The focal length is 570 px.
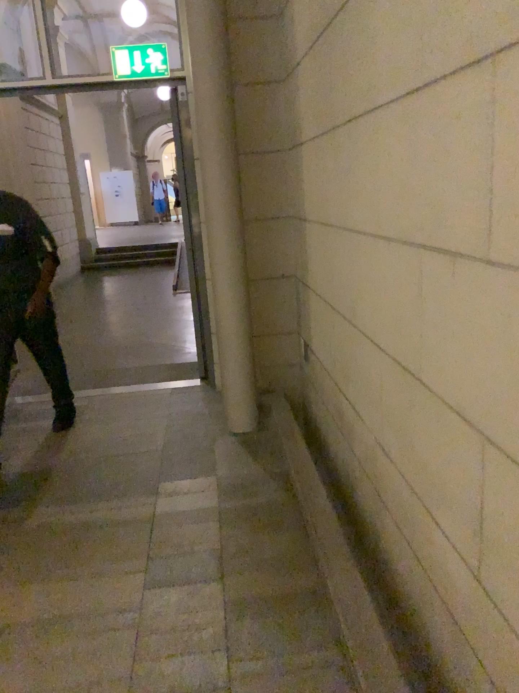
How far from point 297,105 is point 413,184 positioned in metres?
1.72

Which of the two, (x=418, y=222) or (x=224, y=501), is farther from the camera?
(x=224, y=501)

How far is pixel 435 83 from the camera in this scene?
1.38 m

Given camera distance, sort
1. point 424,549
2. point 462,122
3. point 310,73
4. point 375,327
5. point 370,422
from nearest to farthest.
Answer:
point 462,122 → point 424,549 → point 375,327 → point 370,422 → point 310,73

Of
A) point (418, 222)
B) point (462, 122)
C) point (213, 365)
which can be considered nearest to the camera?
point (462, 122)

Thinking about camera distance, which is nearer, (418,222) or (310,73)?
(418,222)

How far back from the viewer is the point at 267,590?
6.93ft

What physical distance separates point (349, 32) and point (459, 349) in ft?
4.21

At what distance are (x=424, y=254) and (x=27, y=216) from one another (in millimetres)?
2418

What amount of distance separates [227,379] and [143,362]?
1.64 meters

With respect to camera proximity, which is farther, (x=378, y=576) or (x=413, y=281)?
(x=378, y=576)

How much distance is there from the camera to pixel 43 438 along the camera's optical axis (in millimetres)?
3596

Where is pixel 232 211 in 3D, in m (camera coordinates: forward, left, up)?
(3.16, 0.14, 0.70)

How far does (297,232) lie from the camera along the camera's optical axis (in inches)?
138

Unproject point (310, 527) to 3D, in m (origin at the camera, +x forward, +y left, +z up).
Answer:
(2.43, -0.22, -0.80)

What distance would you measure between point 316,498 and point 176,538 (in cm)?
65

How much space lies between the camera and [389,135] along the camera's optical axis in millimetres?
1730

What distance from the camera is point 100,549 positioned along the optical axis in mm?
2418

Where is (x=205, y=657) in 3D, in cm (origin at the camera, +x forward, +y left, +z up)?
(182, 17, -101)

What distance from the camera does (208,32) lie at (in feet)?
9.63

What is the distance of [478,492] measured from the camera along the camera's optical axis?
4.47 feet

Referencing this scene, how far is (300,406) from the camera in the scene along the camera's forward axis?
3.97 meters

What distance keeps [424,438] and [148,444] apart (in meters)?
2.09
